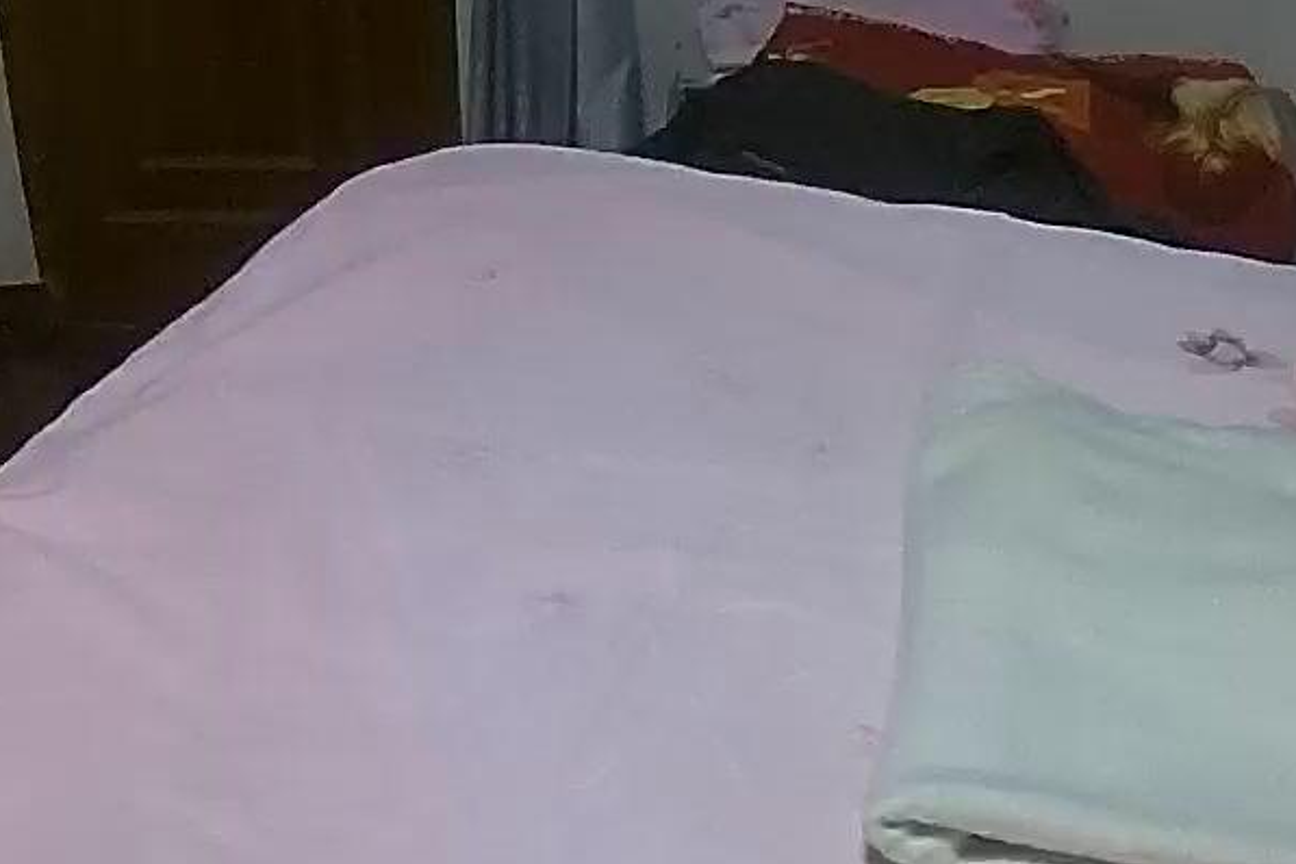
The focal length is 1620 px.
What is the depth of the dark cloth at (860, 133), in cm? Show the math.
Physical size ~ 37.6 cm
Edges: (686, 103), (1084, 173)
Size in pixels = sqrt((1084 - 686)**2 + (173 - 103)**2) = 404 px
Depth = focal length * physical size / size in pixels = 1620 * 37.6 / 404 = 150.8 cm
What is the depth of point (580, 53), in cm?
210.3
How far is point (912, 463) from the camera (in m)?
0.640
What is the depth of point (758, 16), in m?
2.005
